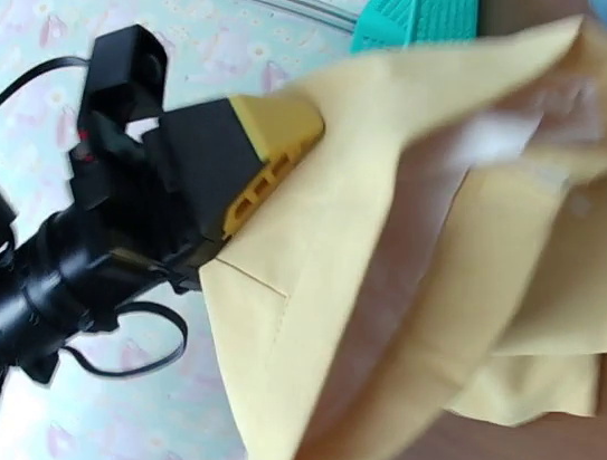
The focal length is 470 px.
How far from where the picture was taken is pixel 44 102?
629 mm

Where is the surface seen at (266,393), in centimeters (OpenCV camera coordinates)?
(-1.2, 5.5, 15.2)

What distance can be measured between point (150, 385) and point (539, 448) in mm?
547

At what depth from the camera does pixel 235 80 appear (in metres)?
0.710

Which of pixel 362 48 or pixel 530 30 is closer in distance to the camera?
pixel 530 30

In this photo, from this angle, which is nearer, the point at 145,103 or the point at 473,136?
the point at 473,136

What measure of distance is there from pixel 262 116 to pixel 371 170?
61mm

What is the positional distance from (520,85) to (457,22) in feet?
1.389

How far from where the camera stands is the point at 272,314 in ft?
0.587

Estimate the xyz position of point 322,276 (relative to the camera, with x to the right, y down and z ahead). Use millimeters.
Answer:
(6, 14, 146)

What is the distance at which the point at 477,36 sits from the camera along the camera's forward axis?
0.529m

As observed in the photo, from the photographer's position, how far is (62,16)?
640 millimetres

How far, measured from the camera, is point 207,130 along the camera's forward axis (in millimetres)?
182

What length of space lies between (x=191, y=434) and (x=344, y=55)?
660 millimetres

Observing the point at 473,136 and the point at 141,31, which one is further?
the point at 141,31

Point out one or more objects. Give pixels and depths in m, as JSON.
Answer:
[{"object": "cloth", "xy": [435, 246], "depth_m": 0.154}]

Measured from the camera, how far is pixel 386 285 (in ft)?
0.489

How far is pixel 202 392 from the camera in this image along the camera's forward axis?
0.660 m
